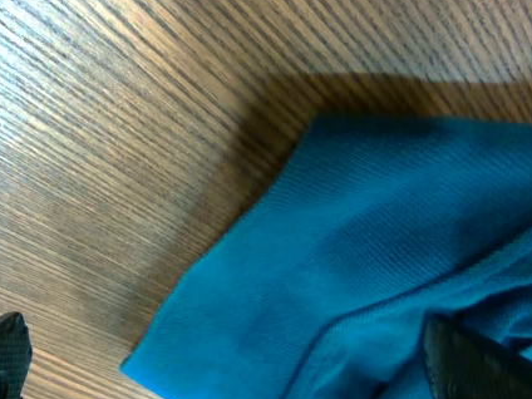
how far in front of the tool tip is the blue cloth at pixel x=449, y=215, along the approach 3.1 centimetres
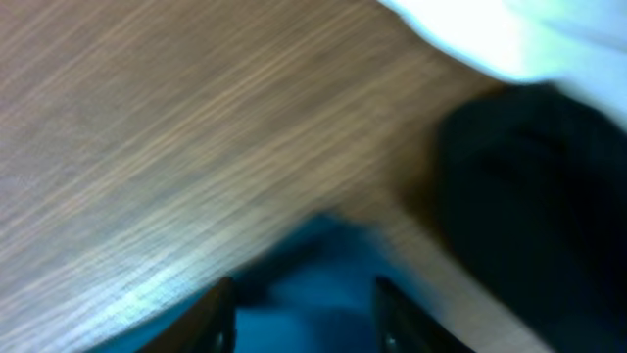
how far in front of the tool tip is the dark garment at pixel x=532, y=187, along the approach 1.4 centimetres
